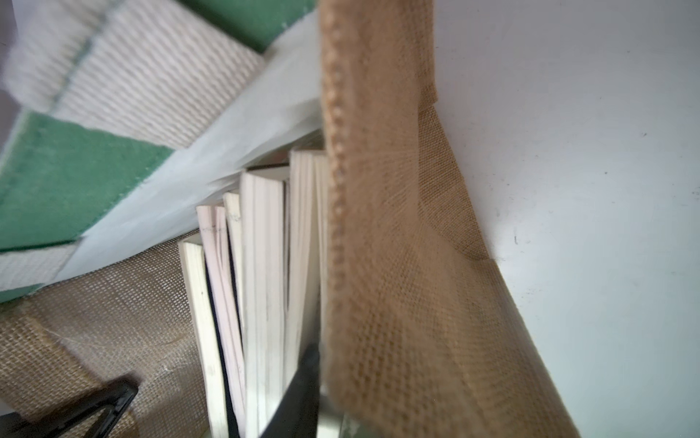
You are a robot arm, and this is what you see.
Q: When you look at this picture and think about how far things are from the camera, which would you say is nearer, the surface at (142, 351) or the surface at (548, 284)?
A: The surface at (142, 351).
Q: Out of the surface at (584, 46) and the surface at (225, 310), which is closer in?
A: The surface at (225, 310).
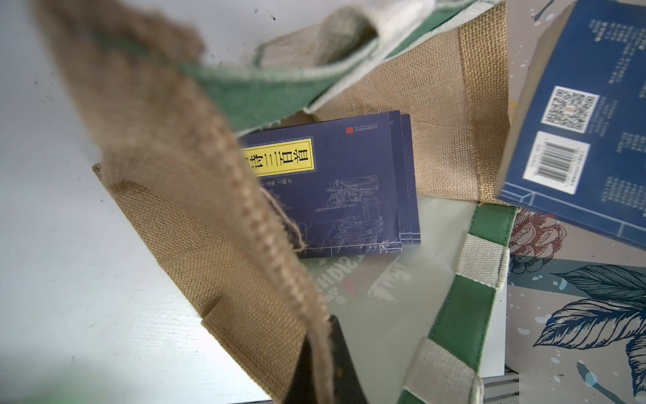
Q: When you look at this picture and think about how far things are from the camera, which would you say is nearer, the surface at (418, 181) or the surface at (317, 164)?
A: The surface at (317, 164).
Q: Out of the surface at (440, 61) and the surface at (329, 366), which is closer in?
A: The surface at (329, 366).
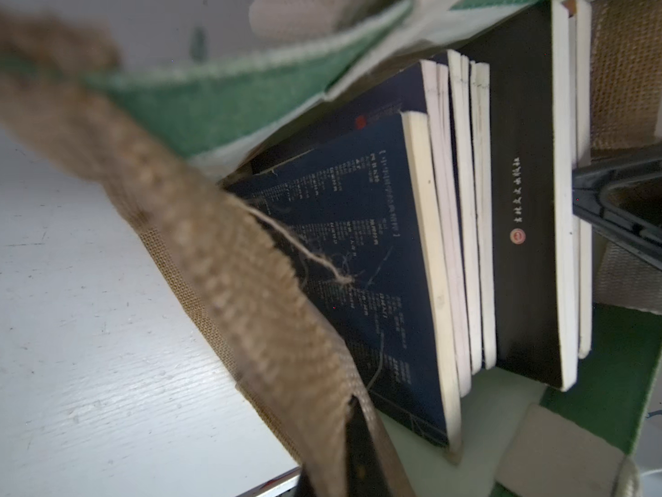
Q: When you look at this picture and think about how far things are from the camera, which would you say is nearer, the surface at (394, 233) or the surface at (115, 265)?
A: The surface at (394, 233).
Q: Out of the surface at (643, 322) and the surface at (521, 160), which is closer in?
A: The surface at (521, 160).
